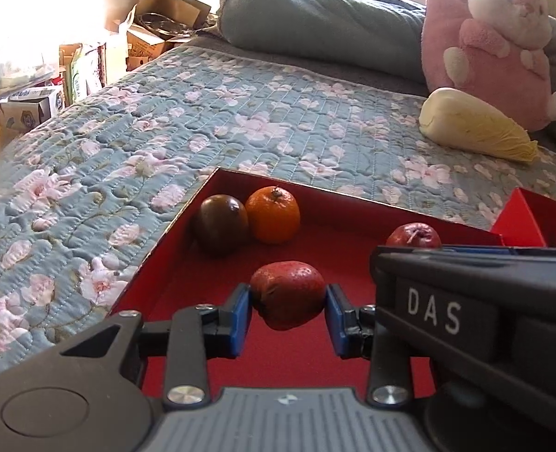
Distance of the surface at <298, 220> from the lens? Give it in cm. Maybe 24.5 cm.
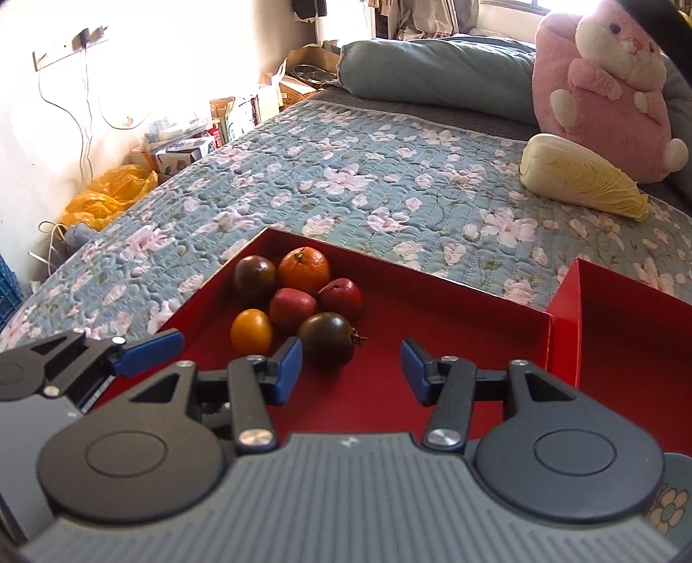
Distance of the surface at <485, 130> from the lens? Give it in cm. Maybe 52.0 cm.
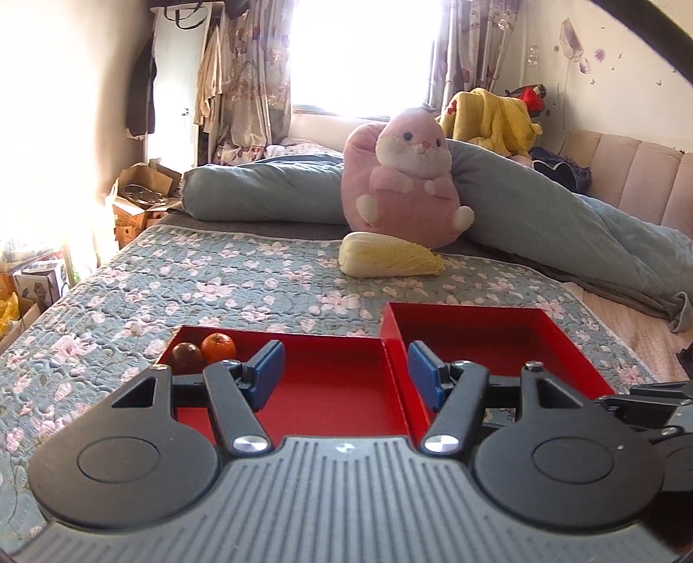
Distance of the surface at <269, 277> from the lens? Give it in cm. Maybe 55.5 cm.
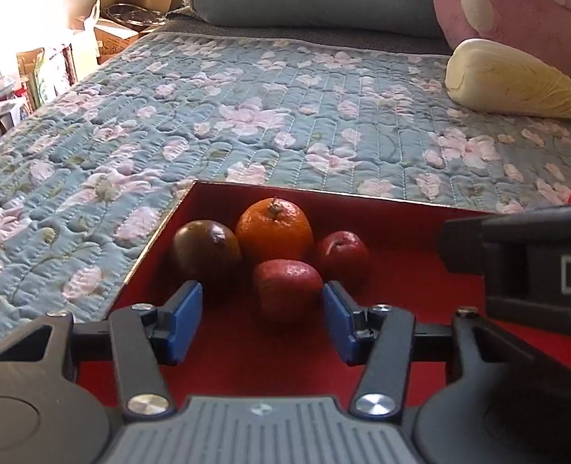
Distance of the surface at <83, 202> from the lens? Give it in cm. Maybe 24.5 cm.
